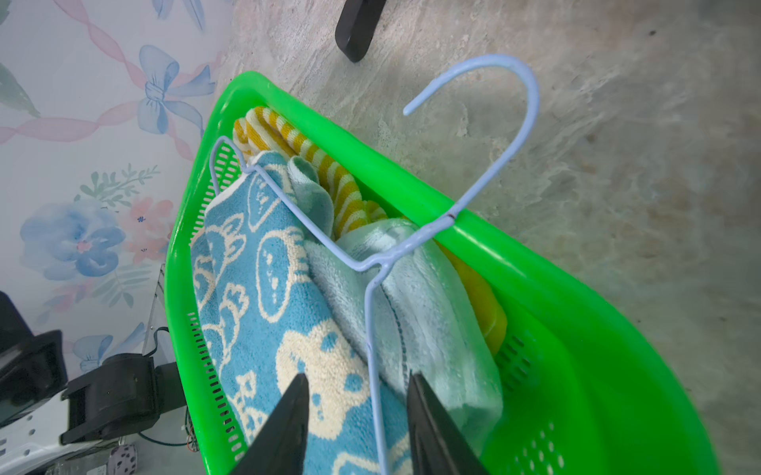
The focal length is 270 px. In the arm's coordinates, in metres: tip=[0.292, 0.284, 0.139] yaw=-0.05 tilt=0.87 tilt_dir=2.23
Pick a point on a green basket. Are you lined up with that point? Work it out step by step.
Green basket: pixel (601, 411)
Spot straight below the gripper: (394, 375)
Offset right in the image ≈ 0.066 m
Offset up in the image ≈ -0.005 m
Image right, in the arm's axes = (cos(yaw), sin(yaw)) = (cos(-0.05), sin(-0.05)) = (0.999, -0.050)
Image up, in the arm's axes = (-sin(yaw), cos(yaw)) = (0.050, 0.999)
Move = offset right · image right + offset up · image up = 0.066 · (0.999, -0.050) + (-0.005) · (0.050, 0.999) = (0.066, -0.008) m
New position = tip + move = (0.292, 0.284) + (0.066, -0.008) = (0.358, 0.276) m
Length of the move = √(0.066² + (-0.008)²) = 0.066 m
Lined up (within 0.02 m)? 0.066 ≥ 0.02, so no
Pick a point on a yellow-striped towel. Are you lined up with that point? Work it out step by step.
Yellow-striped towel: pixel (262, 131)
Spot straight below the gripper: (394, 375)
Offset right in the image ≈ -0.136 m
Offset up in the image ≈ 0.152 m
Image right, in the arm's axes = (cos(yaw), sin(yaw)) = (cos(-0.05), sin(-0.05)) = (0.999, -0.050)
Image up, in the arm's axes = (-sin(yaw), cos(yaw)) = (0.050, 0.999)
Move = offset right · image right + offset up · image up = -0.136 · (0.999, -0.050) + 0.152 · (0.050, 0.999) = (-0.128, 0.159) m
New position = tip + move = (0.292, 0.284) + (-0.128, 0.159) = (0.164, 0.443) m
Length of the move = √((-0.128)² + 0.159²) = 0.204 m
Lined up (within 0.02 m)? 0.204 ≥ 0.02, so no
